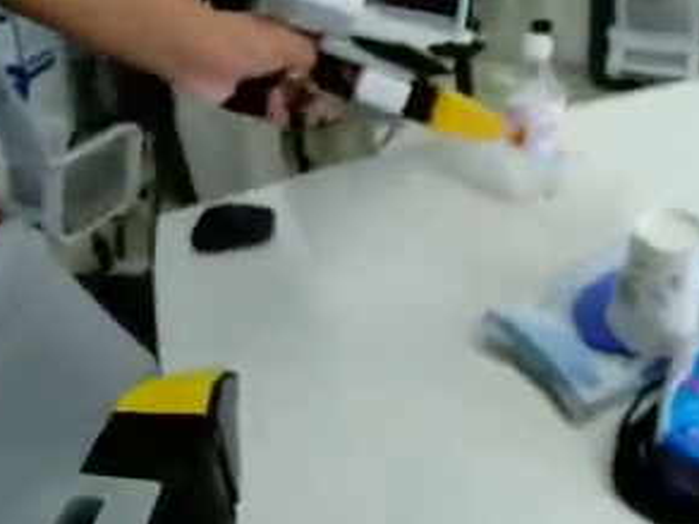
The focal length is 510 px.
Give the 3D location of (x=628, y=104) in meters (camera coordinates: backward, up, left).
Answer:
(-0.739, 0.266, -0.470)

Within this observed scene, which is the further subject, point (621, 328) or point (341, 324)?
point (341, 324)

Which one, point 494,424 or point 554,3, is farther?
point 554,3

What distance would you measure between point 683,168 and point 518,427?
0.437m

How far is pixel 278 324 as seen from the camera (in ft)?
1.373

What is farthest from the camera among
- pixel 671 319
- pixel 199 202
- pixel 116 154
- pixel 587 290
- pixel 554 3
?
pixel 554 3

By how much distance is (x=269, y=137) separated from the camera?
74.52 inches

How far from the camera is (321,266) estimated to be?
18.97 inches

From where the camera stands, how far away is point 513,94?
1.514 ft

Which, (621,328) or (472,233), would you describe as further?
(472,233)

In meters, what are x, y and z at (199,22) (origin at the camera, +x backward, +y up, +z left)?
(-0.291, 0.142, 0.105)

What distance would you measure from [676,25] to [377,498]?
263.7 cm

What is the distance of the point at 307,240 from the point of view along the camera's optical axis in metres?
0.527

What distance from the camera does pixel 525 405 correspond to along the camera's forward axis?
0.302 metres

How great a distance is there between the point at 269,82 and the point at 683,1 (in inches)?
98.59

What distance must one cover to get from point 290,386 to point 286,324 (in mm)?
71

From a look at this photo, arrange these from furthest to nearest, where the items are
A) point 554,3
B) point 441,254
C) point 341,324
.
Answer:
point 554,3
point 441,254
point 341,324

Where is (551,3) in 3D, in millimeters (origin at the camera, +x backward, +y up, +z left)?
(-4053, 2439, -1818)

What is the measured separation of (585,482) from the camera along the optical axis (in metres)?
0.244

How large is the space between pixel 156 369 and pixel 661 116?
0.783 metres

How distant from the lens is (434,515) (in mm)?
254

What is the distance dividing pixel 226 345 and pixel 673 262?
0.334 metres

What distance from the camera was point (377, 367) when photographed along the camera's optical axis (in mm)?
361
